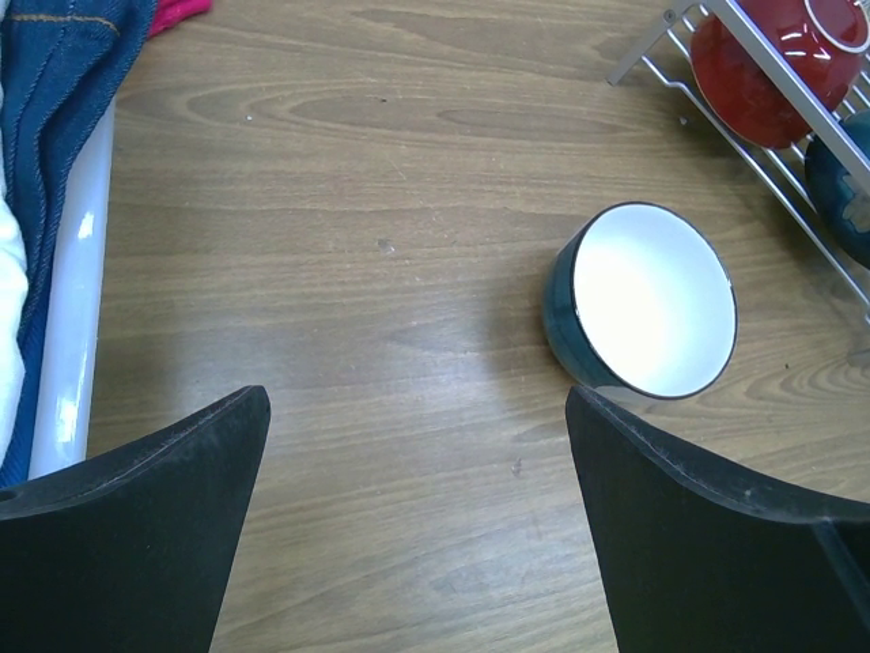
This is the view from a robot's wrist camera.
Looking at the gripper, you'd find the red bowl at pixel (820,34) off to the right in this shot.
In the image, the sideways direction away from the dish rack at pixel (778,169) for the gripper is left.
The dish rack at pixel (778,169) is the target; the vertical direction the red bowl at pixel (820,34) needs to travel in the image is down.
